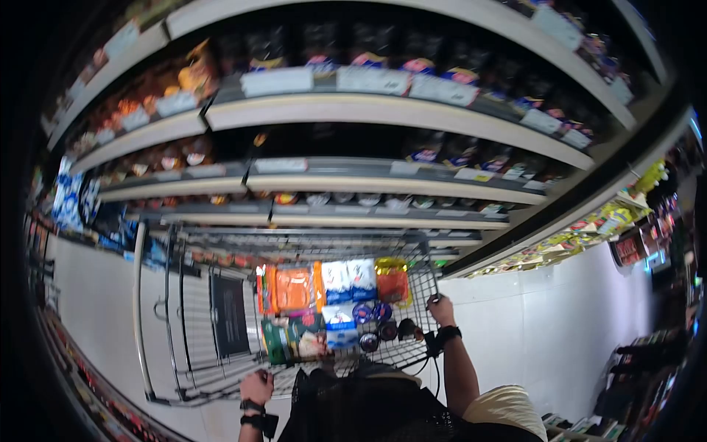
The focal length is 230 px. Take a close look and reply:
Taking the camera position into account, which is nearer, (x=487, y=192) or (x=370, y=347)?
(x=487, y=192)

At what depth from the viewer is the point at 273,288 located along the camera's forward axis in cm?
79.3

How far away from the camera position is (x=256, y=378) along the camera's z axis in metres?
0.384

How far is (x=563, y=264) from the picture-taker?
141.5cm

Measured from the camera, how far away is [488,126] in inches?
11.63

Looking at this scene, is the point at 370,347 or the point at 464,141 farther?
the point at 370,347

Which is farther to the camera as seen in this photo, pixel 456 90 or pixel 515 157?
pixel 515 157

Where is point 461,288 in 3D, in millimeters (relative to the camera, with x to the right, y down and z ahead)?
(587, 394, 1311)

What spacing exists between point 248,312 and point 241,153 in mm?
537

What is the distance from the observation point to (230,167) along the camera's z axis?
1.357ft

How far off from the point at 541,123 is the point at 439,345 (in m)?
0.533

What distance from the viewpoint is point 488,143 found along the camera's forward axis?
1.337ft

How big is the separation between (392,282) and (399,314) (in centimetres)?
14.5

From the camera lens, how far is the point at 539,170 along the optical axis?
1.490 ft

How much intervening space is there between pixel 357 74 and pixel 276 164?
10.06 inches

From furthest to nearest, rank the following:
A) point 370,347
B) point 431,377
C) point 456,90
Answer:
point 370,347 > point 431,377 > point 456,90

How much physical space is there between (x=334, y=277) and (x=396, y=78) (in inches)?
28.00

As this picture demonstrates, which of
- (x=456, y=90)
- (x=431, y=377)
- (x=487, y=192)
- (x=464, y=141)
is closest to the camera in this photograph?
(x=456, y=90)

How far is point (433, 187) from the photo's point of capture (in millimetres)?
482

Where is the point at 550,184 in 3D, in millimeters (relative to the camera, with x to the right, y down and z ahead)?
(505, -116, 470)

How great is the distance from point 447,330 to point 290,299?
22.77 inches

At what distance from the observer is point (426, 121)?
0.285 metres

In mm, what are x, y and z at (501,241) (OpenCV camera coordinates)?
(563, 64, 837)
